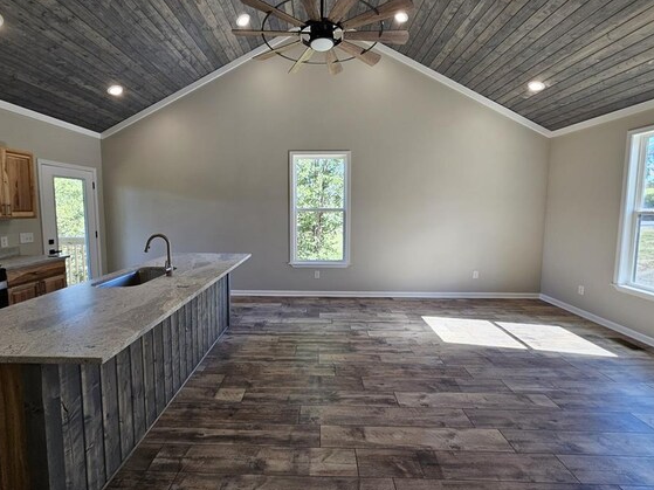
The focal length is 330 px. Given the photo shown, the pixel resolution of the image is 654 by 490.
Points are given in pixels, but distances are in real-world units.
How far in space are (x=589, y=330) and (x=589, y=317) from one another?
1.59 ft

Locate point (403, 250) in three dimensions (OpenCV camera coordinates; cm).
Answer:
(117, 8, 525)

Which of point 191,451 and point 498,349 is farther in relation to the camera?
point 498,349

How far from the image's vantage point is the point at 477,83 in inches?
183

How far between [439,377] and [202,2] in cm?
428

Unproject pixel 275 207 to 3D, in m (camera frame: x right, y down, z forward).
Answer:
(-0.83, -0.60, 5.14)

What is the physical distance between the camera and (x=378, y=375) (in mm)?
2912

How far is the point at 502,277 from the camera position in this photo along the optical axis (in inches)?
211

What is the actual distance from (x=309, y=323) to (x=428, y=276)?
222cm

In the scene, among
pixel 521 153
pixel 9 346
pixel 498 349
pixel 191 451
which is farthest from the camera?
pixel 521 153

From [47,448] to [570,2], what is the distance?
4495 mm

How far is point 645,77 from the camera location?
3279 millimetres

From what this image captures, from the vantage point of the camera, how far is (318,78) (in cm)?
489

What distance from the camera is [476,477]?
1889 millimetres

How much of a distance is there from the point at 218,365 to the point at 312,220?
280cm

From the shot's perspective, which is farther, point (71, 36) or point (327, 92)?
point (327, 92)

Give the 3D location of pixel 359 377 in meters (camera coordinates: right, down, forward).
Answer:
(0.27, 1.12, 2.88)

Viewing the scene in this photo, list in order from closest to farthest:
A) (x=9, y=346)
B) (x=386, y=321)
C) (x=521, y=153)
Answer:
(x=9, y=346) < (x=386, y=321) < (x=521, y=153)

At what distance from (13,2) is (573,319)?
666 cm

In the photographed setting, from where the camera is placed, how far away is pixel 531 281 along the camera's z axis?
537 centimetres

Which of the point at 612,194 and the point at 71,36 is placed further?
the point at 612,194

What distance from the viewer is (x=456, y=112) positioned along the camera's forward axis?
4999 mm

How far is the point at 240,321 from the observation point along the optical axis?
4.14 metres
